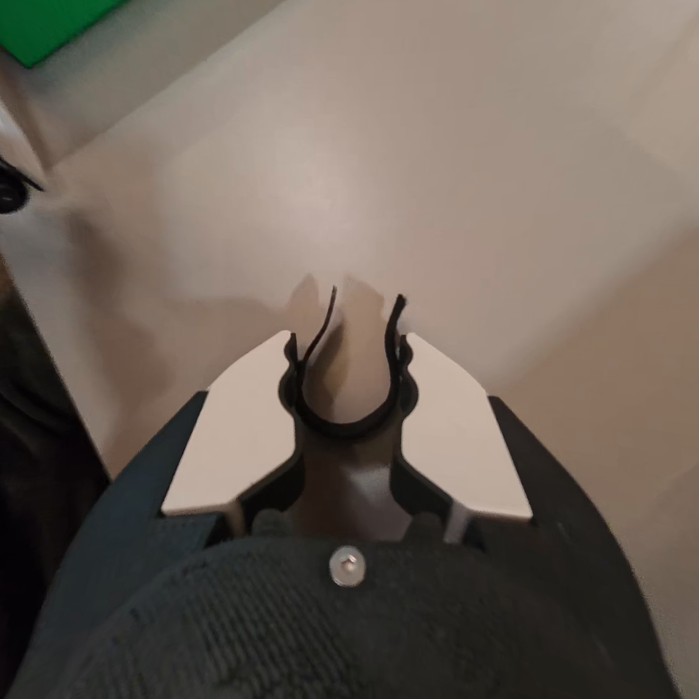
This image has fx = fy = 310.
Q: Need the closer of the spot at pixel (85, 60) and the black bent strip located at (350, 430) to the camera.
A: The black bent strip located at (350, 430)
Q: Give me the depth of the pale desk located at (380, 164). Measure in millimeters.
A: ~173 mm
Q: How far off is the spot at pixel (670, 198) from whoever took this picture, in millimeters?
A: ~149 mm
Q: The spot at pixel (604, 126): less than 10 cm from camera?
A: No
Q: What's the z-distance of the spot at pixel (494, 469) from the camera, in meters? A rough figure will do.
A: ~0.07 m
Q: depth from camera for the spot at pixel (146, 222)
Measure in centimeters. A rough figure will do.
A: ~18 cm
